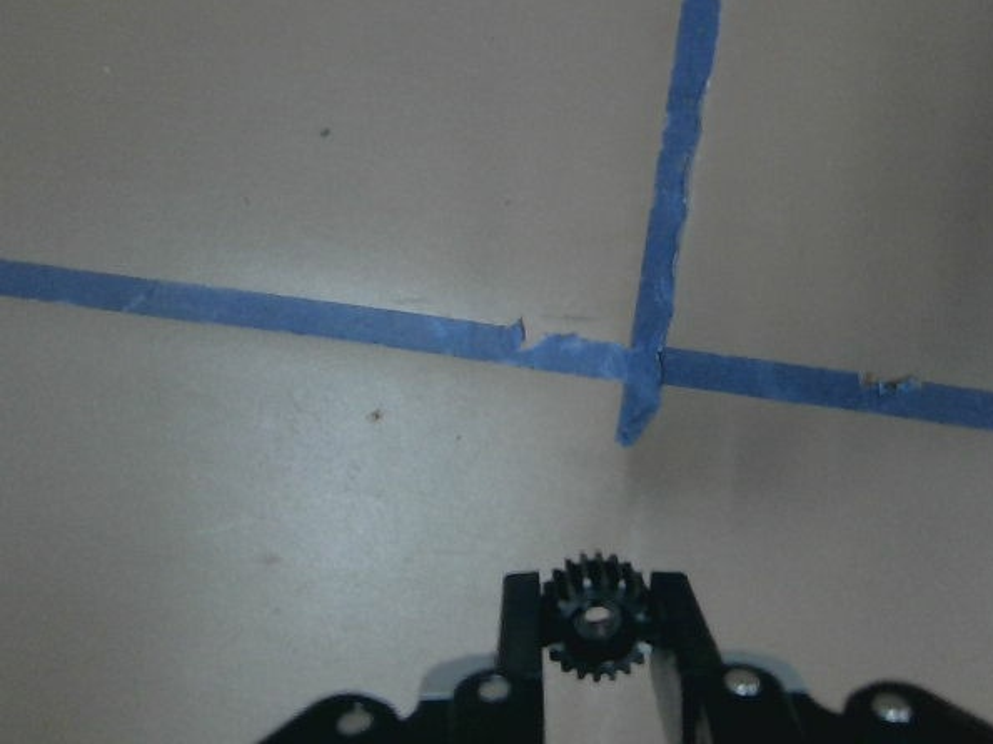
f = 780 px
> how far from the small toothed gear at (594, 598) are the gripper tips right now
~19 millimetres
